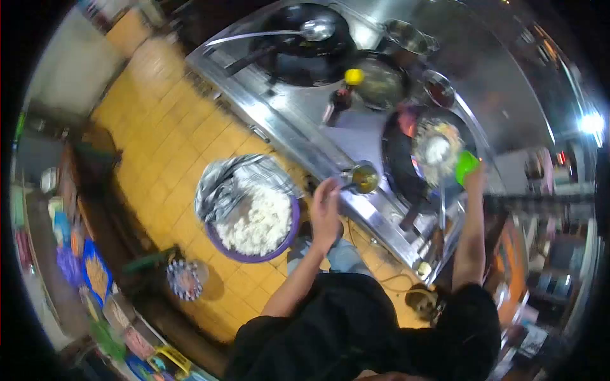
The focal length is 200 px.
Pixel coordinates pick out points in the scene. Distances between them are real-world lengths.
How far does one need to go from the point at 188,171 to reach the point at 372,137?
3.966ft

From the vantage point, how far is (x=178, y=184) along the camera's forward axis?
1200 mm

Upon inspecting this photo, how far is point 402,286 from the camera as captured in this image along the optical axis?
4.509 feet

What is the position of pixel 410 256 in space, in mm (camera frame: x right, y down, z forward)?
(380, 251, 657)

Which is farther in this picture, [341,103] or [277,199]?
[277,199]

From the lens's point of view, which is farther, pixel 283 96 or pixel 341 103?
pixel 283 96

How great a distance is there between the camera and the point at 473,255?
1.013 ft

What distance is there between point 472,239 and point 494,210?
2.803ft

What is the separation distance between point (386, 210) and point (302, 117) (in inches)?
19.24

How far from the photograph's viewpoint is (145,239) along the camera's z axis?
1052 millimetres

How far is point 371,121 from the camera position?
68.8 cm

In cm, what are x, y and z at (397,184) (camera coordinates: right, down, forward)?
(32.2, -2.6, 68.3)

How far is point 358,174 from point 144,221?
1.806 metres

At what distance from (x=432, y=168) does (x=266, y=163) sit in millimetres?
652

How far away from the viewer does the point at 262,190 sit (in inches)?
28.81

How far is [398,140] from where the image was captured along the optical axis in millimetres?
671

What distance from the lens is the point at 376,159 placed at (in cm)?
69.2

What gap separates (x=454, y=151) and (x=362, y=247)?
977 millimetres

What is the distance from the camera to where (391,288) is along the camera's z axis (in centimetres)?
138.3

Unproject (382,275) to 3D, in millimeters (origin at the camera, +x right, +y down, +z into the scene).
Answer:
(560, 663, 1388)
